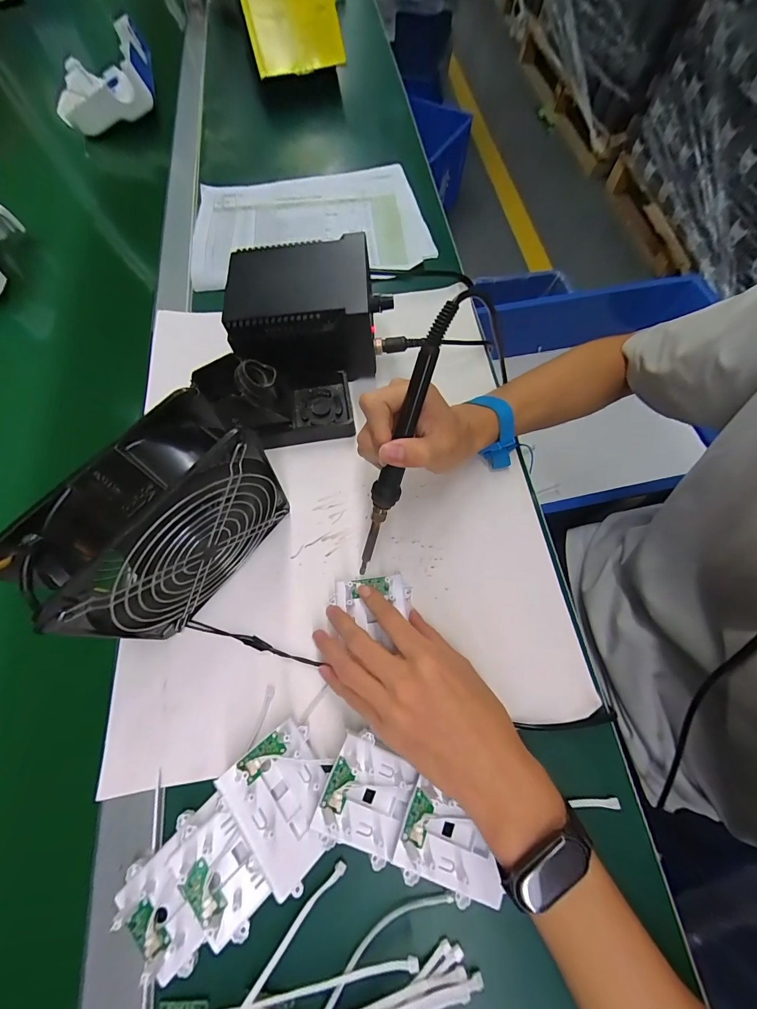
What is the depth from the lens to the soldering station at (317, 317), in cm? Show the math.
Edges: (223, 305), (392, 305)
Real size parallel to the image plane ≈ 17.9 cm
Size in the image = 392 - 223 = 169 px
Focal length ≈ 370 px
Depth = focal length * real size / size in the image = 370 * 17.9 / 169 = 39.2 cm
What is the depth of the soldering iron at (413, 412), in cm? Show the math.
Edges: (459, 293), (361, 574)
Real size parallel to the image plane ≈ 22.1 cm
Size in the image = sqrt((459 - 361)^2 + (574 - 293)^2) = 298 px
Depth = focal length * real size / size in the image = 370 * 22.1 / 298 = 27.4 cm
